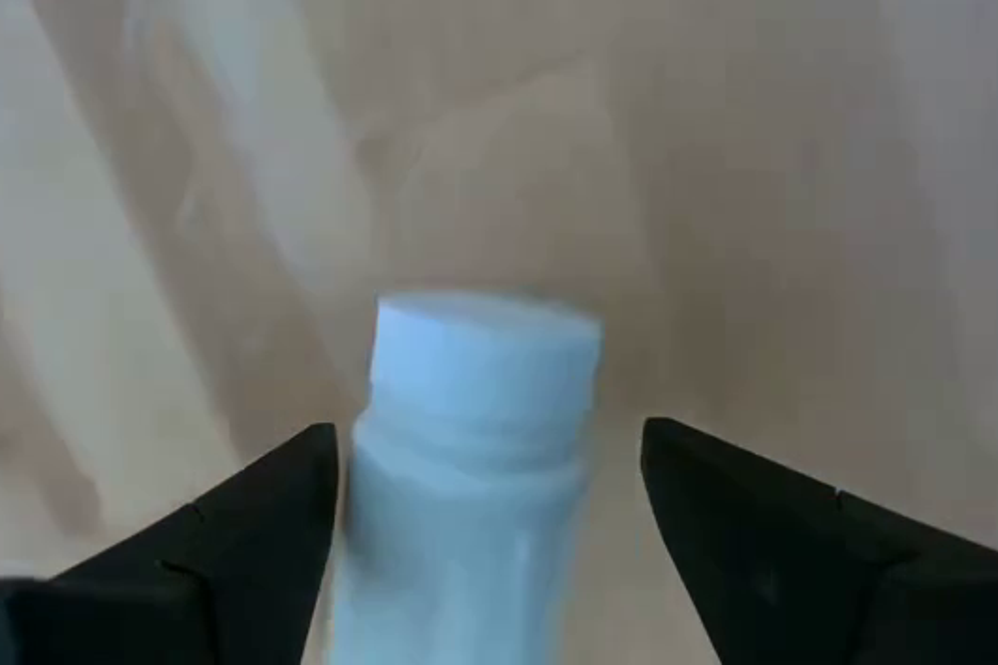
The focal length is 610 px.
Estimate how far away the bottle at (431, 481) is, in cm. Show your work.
True size ≈ 3.7 cm
Edge pixels: (351, 472), (582, 500)
Apparent size = √((582 - 351)² + (500 - 472)²) = 233 px
Depth = focal length × true size / apparent size = 610 × 3.7 / 233 = 9.7 cm
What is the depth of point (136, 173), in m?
0.118
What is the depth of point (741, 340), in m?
0.113
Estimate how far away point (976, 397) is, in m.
0.111
